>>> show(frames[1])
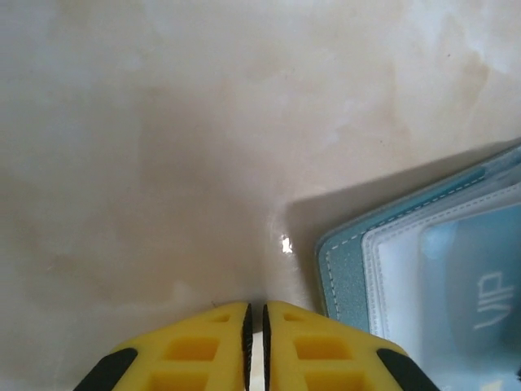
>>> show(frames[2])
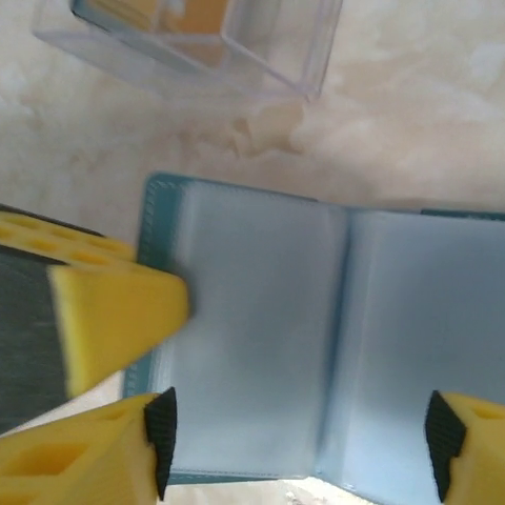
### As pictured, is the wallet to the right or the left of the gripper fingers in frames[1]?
right

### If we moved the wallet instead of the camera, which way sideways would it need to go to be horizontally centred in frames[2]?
left

